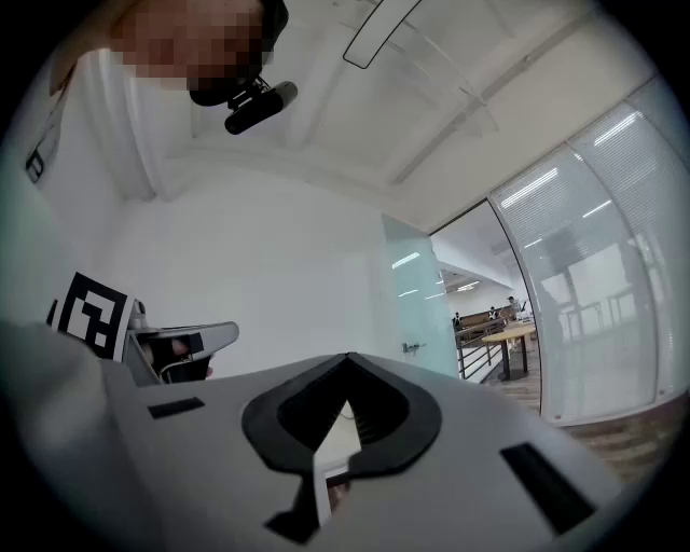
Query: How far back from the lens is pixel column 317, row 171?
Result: 172.3 cm
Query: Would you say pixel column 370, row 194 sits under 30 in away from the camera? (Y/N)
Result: N
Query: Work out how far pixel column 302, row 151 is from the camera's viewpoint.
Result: 167.1 cm
